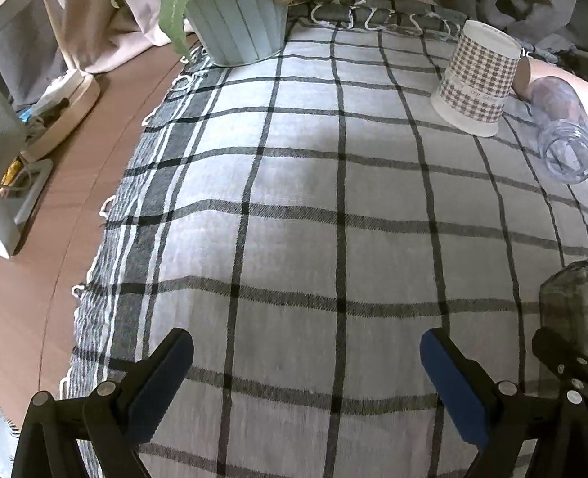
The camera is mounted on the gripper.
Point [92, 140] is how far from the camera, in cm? 26.2 cm.
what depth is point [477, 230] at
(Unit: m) 0.160 m.
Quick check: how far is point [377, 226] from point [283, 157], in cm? 8.6 cm.
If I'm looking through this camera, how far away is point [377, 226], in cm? 16.8 cm.
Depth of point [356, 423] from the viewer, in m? 0.121 m.
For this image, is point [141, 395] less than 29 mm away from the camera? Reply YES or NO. NO.
